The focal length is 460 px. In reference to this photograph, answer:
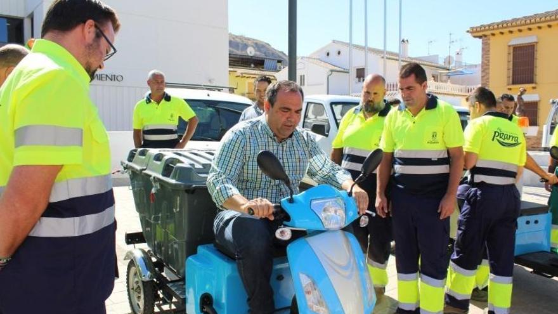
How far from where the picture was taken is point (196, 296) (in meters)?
2.97

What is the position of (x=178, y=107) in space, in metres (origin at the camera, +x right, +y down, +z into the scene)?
(-1.40, -0.69, 6.34)

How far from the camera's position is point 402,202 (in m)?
3.63

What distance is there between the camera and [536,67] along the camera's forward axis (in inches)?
958

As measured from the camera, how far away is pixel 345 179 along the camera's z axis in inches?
123

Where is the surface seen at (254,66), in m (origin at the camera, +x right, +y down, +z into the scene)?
(-1.85, -6.82, 34.47)

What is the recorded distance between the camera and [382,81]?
4461 mm

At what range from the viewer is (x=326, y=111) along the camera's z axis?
704cm

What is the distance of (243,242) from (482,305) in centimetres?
295

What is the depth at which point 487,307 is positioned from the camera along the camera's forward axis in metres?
4.28

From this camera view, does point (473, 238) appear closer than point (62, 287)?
No

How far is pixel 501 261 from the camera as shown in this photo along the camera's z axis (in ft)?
12.2

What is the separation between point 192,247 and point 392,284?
2.55m

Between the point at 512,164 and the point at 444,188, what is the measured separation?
728 mm

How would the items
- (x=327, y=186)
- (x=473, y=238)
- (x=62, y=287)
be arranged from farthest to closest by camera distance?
(x=473, y=238) → (x=327, y=186) → (x=62, y=287)

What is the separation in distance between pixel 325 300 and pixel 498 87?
26776mm

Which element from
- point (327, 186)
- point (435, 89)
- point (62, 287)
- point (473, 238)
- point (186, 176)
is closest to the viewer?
point (62, 287)

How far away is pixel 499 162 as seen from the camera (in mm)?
3781

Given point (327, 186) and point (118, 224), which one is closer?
point (327, 186)

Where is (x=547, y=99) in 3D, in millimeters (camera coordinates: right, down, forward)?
(14174, -3046, 24031)

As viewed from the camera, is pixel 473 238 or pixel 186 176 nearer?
pixel 186 176

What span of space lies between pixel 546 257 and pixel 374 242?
1.64 m

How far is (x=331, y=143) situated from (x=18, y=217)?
5486mm
